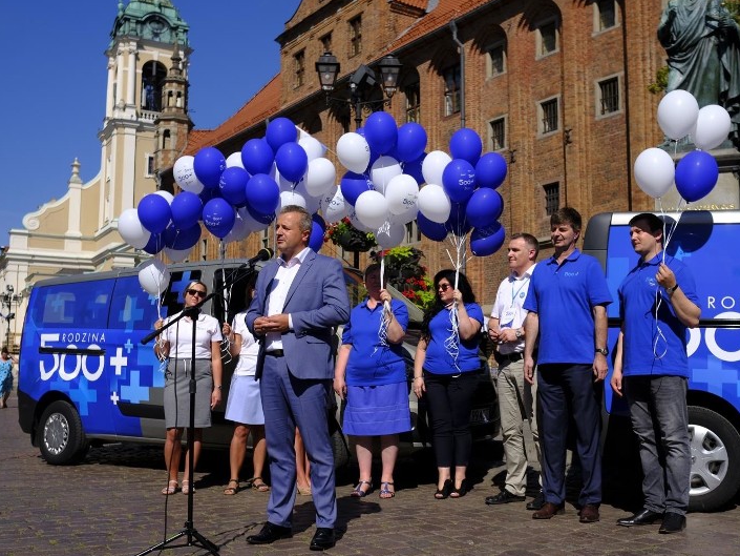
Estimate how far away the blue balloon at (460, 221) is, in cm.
847.7
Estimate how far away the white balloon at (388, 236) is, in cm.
858.6
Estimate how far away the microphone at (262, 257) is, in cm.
549.2
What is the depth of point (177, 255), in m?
9.500
